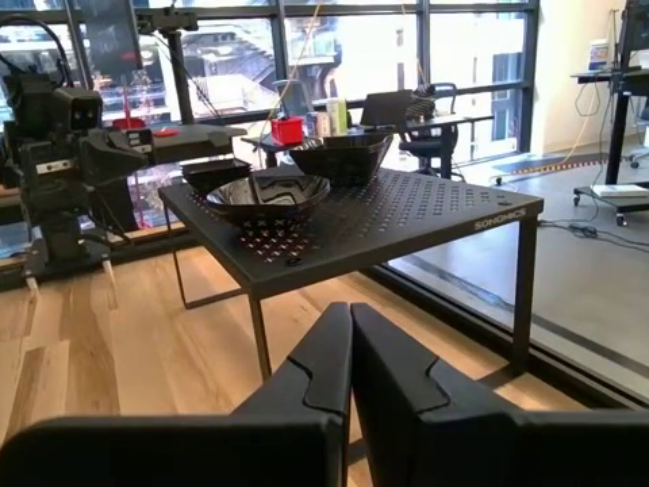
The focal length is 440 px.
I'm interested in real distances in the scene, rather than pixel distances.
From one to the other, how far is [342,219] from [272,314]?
23.0 cm

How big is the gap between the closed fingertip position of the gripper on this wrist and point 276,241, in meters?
0.184

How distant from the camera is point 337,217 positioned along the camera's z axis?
329mm

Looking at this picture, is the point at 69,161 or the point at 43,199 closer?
the point at 69,161

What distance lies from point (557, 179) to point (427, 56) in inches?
66.10

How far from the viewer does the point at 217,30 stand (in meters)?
3.359

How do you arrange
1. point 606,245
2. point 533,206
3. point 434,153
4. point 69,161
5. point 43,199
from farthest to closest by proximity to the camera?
point 434,153, point 606,245, point 43,199, point 69,161, point 533,206

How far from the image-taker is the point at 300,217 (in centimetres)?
30.9

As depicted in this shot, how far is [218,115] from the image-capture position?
3.540m

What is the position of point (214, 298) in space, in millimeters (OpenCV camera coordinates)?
(-142, 70, 560)

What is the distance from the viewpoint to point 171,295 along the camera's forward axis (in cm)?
58.0

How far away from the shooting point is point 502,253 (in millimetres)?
2758

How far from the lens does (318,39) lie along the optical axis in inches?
143.10

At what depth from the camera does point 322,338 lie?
0.082 metres

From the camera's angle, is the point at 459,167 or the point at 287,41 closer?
the point at 287,41

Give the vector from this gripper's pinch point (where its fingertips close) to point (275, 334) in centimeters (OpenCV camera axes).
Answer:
(-6.1, 7.9, 36.0)

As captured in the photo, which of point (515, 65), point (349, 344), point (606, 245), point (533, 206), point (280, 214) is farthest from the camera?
point (515, 65)

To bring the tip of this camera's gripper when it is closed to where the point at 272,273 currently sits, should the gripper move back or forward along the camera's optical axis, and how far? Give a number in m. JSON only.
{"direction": "forward", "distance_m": 0.132}

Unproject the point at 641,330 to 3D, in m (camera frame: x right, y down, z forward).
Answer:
(1.331, 0.367, 1.866)

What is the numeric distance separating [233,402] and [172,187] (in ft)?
0.806

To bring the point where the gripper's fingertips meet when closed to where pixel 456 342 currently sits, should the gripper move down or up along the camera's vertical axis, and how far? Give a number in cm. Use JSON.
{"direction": "down", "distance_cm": 7.7}

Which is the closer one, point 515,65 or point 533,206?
point 533,206

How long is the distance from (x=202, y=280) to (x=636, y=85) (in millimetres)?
3419

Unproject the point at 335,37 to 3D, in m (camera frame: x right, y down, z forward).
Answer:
(0.093, -1.732, 3.682)

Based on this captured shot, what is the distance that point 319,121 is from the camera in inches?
98.87

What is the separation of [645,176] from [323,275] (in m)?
4.150

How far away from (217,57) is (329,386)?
3.762m
